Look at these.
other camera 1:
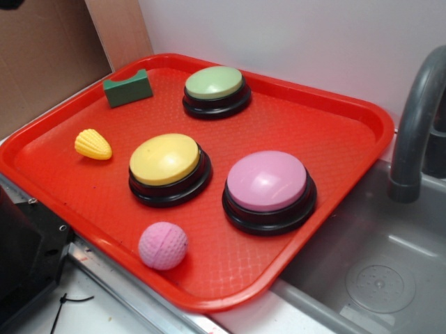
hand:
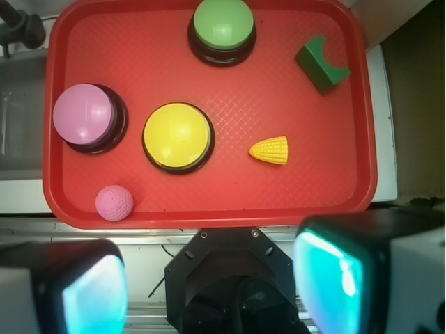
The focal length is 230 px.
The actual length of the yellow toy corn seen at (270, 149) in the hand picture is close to 4.6 centimetres.
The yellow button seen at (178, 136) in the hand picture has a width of 8.0 centimetres.
